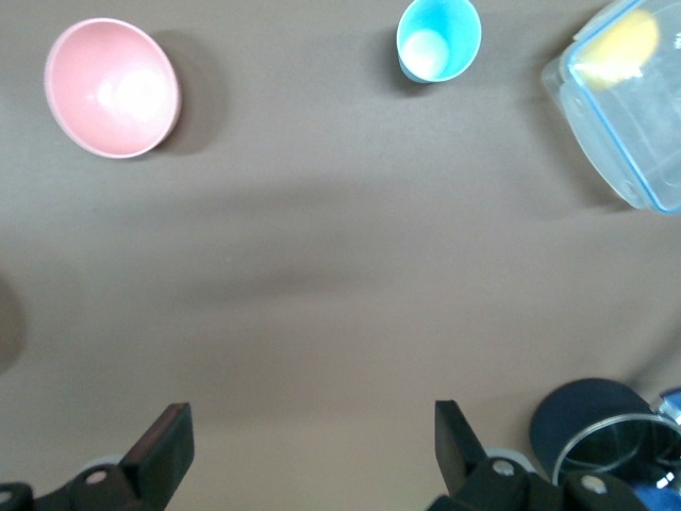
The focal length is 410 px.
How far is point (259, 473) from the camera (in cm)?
60.6
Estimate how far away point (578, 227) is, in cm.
49.4
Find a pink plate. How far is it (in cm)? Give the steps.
Position in the image: (112, 87)
Opposite edges: (66, 133), (155, 43)
Size in pixels = sqrt((155 - 66)**2 + (133 - 43)**2) = 127 px
Physical size ~ 14.0 cm
Depth = focal length * physical size / size in pixels = 410 * 14.0 / 127 = 45.2 cm
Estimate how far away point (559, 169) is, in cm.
47.8
